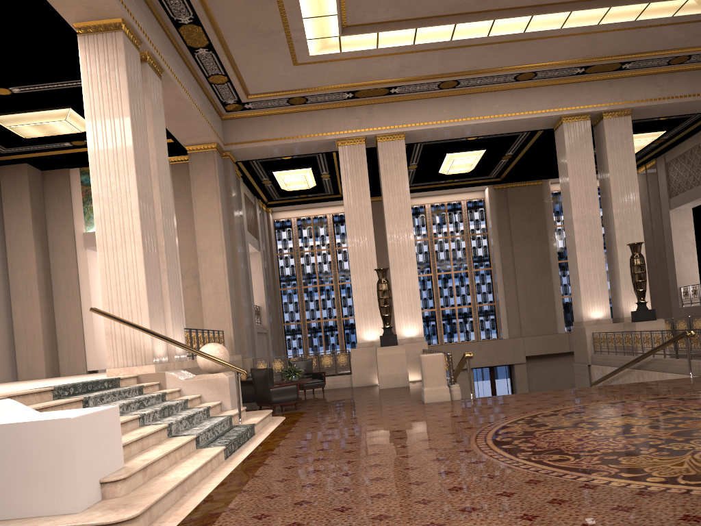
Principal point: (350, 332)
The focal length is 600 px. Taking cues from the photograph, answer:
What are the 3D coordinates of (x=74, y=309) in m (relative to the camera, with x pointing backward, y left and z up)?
(-15.65, 7.17, 0.58)

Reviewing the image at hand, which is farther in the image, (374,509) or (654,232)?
(654,232)

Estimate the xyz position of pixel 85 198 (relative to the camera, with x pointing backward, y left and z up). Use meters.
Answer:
(-15.75, 6.91, 3.50)

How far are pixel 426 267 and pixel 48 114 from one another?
13929 millimetres

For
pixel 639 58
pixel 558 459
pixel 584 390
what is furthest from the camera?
pixel 639 58

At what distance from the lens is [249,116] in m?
15.4

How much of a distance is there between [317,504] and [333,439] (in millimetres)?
2889

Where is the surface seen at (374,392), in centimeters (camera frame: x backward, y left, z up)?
(-1321, -52, -131)

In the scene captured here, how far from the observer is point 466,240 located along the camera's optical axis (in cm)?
2276

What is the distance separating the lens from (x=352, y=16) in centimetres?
1172

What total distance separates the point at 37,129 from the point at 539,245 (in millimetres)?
16434

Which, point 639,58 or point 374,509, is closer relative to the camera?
point 374,509

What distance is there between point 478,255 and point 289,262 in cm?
715

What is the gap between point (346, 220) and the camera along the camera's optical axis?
15.5 m

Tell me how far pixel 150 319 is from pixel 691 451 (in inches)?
287

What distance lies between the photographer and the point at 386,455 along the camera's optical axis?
5.93 m

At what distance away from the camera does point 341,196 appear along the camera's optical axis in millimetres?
22044

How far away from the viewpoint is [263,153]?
632 inches

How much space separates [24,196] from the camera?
15.0m

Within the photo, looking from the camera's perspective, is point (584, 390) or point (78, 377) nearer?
point (584, 390)

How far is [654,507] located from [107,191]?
8432mm

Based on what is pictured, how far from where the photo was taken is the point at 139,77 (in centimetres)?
976

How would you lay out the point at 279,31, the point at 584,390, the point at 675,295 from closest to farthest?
the point at 584,390 → the point at 279,31 → the point at 675,295
